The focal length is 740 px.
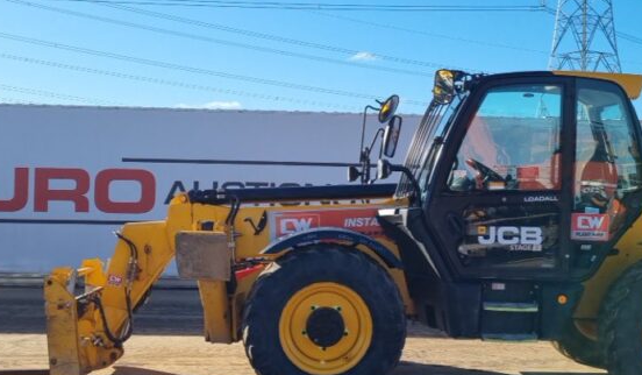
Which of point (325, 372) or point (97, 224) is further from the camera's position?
point (97, 224)

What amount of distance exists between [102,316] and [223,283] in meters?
0.88

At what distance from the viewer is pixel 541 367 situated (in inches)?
250

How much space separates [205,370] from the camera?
20.3ft

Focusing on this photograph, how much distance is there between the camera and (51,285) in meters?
5.20

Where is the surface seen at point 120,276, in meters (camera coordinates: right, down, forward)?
(-1.47, 0.66, 5.56)

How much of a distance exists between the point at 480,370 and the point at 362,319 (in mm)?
1755

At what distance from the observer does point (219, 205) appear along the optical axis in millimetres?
5759

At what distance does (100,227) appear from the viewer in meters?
13.3

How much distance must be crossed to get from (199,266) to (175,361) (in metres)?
1.59

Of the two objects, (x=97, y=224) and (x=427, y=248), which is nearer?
(x=427, y=248)

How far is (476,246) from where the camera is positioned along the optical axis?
5190 mm

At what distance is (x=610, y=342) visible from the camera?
4925 mm

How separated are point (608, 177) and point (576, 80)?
0.74 m

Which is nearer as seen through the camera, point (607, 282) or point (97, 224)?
point (607, 282)

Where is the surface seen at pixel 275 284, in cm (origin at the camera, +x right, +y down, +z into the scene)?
(-31, 65, 500)

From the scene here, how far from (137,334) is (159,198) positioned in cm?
572

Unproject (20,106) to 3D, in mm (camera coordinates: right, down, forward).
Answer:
(-5325, -1436, 13560)

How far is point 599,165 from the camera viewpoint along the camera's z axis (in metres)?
5.22

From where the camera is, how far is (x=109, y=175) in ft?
43.8

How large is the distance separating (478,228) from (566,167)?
761 millimetres
